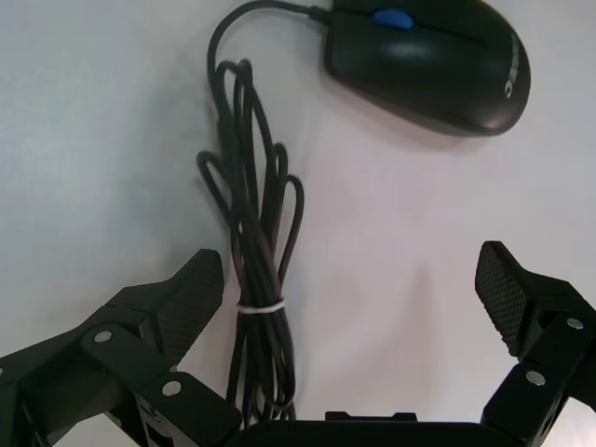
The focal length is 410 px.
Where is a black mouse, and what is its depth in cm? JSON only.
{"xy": [430, 53], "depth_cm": 18.5}
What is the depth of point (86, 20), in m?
0.157
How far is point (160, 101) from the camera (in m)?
0.167
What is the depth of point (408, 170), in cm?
20.8
